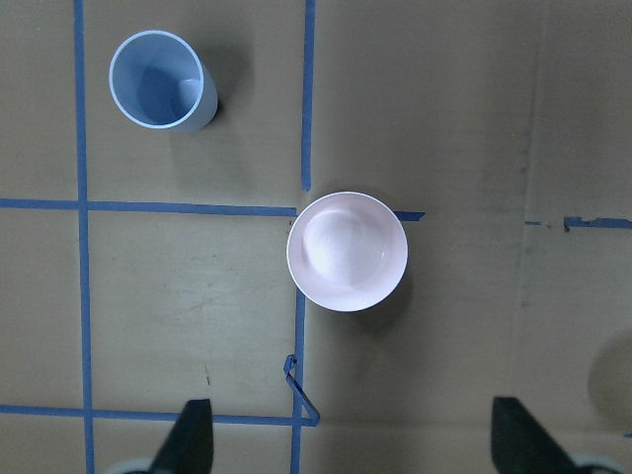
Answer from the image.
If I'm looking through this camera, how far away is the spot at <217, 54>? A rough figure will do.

Its depth is about 47 centimeters.

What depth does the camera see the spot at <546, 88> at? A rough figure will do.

Roughly 47 centimeters from the viewpoint.

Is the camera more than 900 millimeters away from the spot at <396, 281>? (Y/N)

N

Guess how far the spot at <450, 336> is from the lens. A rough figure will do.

About 51 centimeters.

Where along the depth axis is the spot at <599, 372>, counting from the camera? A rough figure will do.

The camera is 51 centimeters from the spot at <599, 372>.

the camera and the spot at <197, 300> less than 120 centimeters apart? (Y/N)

Y

